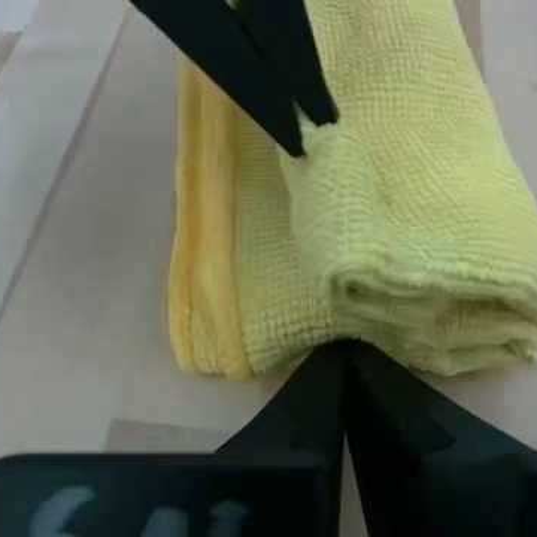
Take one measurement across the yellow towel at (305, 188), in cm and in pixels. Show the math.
True span ≈ 8.4 cm
Edges: (177, 191), (523, 184)
Span in the image = √((523 − 177)² + (191 − 184)²) = 346 px
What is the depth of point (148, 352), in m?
0.13
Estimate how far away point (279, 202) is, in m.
0.11
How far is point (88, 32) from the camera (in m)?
0.19
